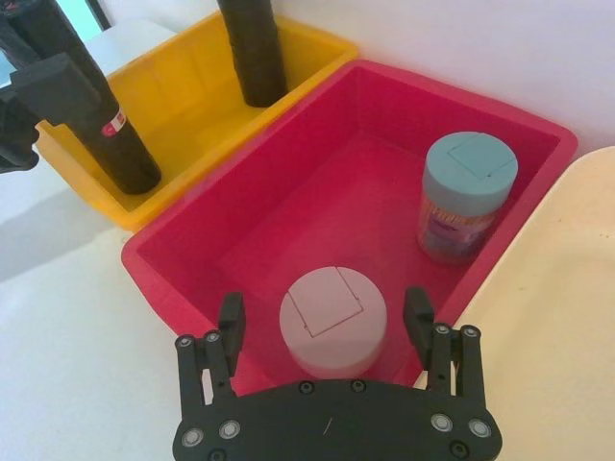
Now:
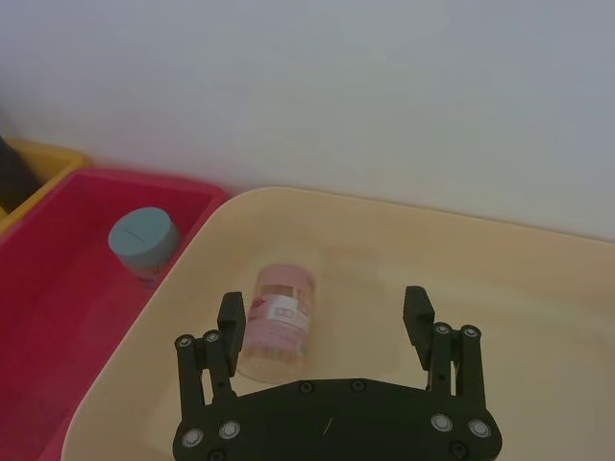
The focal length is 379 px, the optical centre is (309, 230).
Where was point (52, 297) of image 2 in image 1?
[297, 207]
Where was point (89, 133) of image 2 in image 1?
[385, 21]
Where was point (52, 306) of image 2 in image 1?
[297, 219]
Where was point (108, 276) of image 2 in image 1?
[361, 202]
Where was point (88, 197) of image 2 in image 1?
[358, 101]
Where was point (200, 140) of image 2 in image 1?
[568, 55]
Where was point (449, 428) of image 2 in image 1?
on the gripper
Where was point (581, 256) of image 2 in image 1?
out of view
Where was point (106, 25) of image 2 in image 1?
out of view
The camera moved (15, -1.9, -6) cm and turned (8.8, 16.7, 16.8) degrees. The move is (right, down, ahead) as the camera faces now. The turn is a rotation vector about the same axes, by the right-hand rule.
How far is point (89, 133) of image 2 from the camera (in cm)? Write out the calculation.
Match in image 1: (385, 21)
Lens distortion: small
With the camera's turn undone = (385, 21) rotated by (-8.8, -16.7, -16.8) degrees = (222, 94)
Disparity in x = 222 − 89 = 133 px
Pixels from centre = 222 − 309 = -87 px
Depth = (focal length × move right − pixels from centre × move ahead) / disparity = (379 × 15 − (-87) × (-6)) / 133 = (5685 − 522) / 133 = 5163 / 133 = 38.8 cm
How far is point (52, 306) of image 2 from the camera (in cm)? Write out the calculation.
Match in image 1: (297, 219)
Lens distortion: small
With the camera's turn undone = (297, 219) rotated by (-8.8, -16.7, -16.8) degrees = (189, 299)
Disparity in x = 189 − 52 = 137 px
Pixels from centre = 189 − 309 = -120 px
Depth = (focal length × move right − pixels from centre × move ahead) / disparity = (379 × 15 − (-120) × (-6)) / 137 = (5685 − 720) / 137 = 4965 / 137 = 36.2 cm
